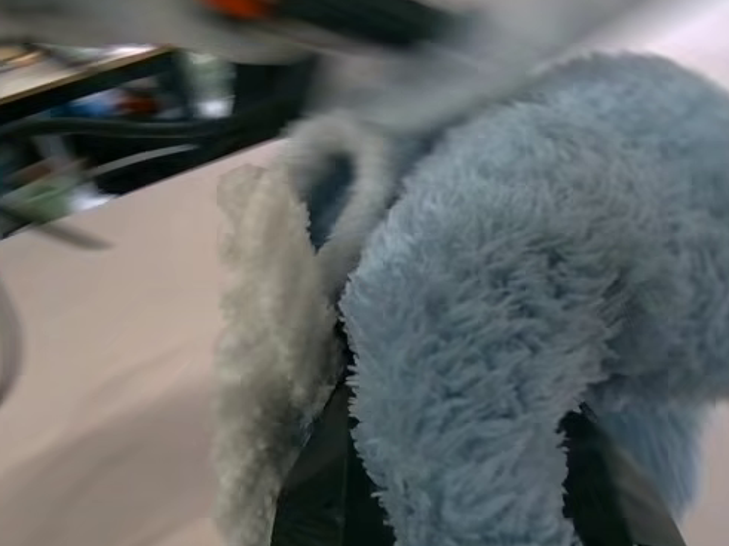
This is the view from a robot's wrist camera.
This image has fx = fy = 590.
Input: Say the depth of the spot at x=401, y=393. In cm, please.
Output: 6.3 cm
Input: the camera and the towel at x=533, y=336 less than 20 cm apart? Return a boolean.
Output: true
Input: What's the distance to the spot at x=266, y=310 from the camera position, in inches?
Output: 3.3 in
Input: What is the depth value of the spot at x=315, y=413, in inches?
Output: 3.3 in
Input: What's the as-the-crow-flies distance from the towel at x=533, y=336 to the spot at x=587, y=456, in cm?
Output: 1.4 cm
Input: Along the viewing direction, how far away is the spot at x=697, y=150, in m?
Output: 0.067 m
